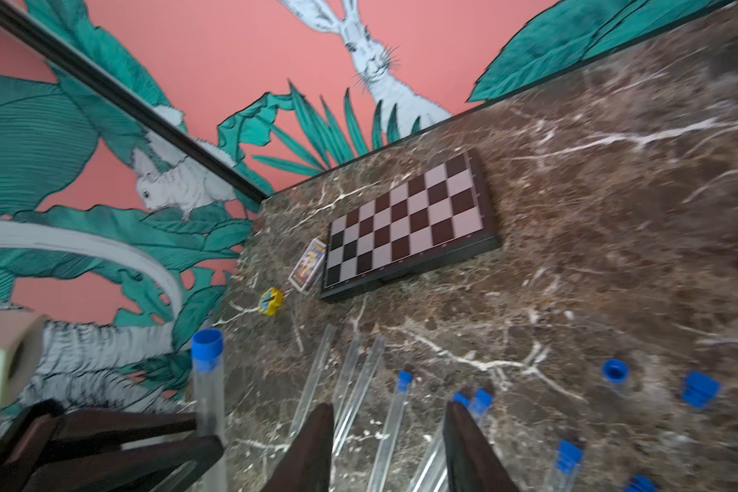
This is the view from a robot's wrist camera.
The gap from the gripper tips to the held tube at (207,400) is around 12.9 cm.
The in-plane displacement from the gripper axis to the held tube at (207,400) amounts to 10.4 cm to the left and 5.9 cm down.
